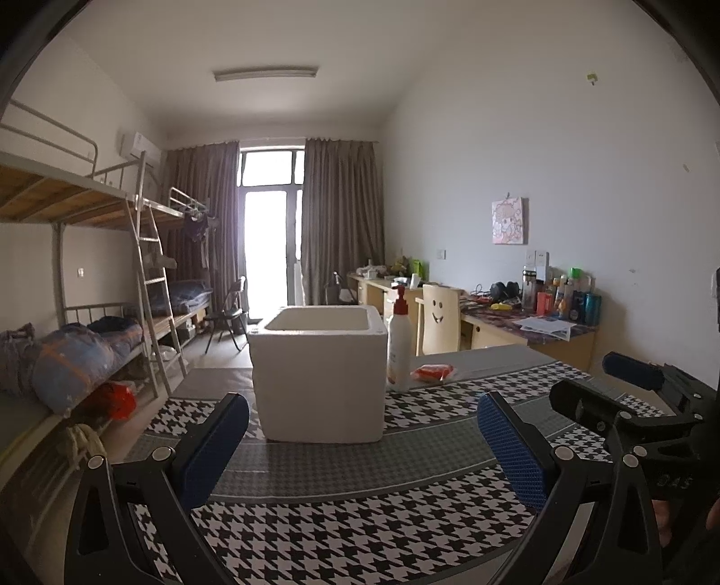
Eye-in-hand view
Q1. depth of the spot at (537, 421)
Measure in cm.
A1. 36.4

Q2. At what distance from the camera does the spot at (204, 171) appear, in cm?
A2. 307.9

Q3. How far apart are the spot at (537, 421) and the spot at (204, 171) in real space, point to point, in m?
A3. 4.301

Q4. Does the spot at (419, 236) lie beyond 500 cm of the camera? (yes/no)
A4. No

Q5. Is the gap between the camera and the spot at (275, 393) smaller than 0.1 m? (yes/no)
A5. No

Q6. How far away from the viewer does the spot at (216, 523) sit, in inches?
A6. 7.5

